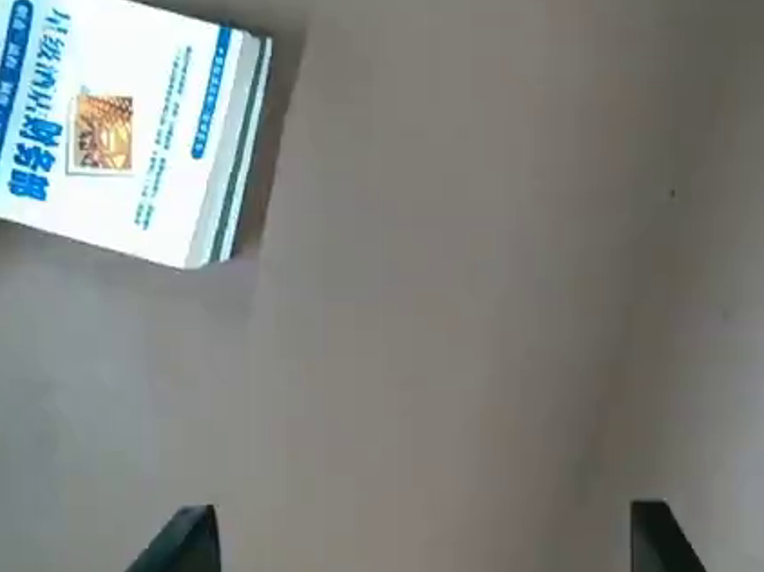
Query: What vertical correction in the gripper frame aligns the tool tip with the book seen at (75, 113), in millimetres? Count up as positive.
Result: 118
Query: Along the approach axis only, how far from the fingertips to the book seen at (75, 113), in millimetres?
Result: 334
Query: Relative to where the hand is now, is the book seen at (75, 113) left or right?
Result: left
